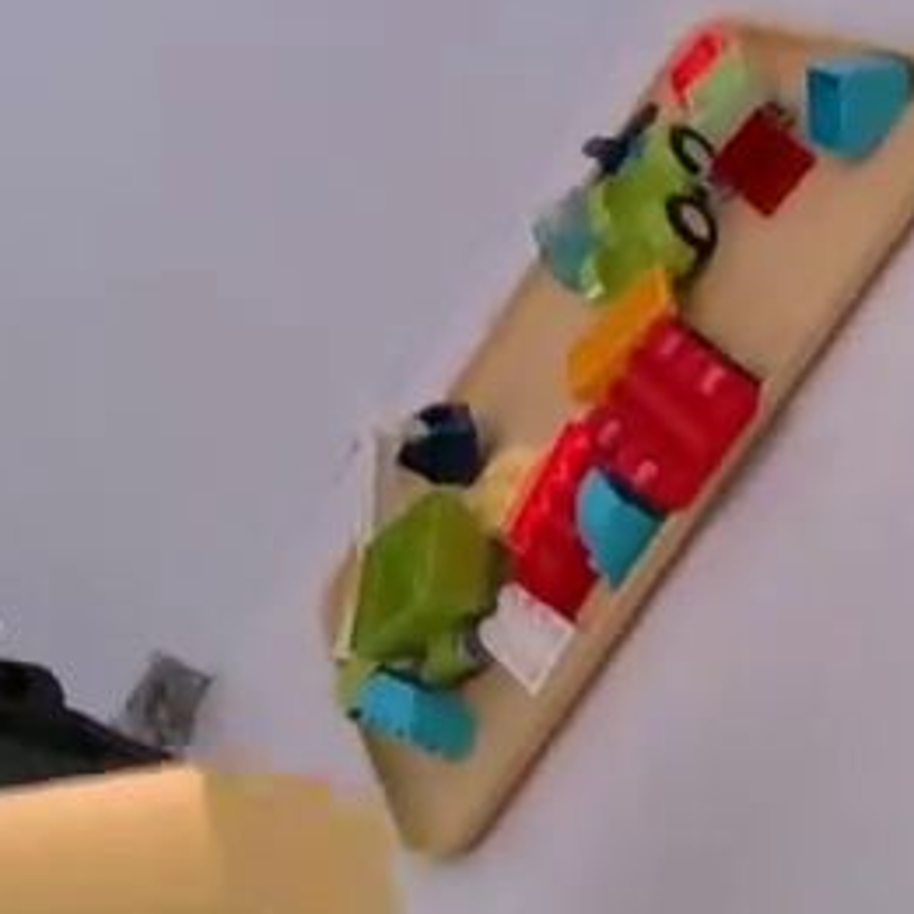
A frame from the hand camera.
Query: If someone meant to list the yellow block at <597, 358> and the blue block at <856, 96> from left to right but mistakenly went right to left, which would they name first, the yellow block at <597, 358> or the blue block at <856, 96>?
Result: The blue block.
Query: Turning the photo upside down by spinning it 180 degrees, on which side would the blue block at <856, 96> appear, right or left?
Result: Left.
Query: Would taping a card over the right half of the image leave the yellow block at <597, 358> mostly uncovered?
Result: No.
Query: If a horizontal line sweeps up the photo from its bottom edge, which would it touch first, the yellow block at <597, 358> or the blue block at <856, 96>?
Result: The yellow block.
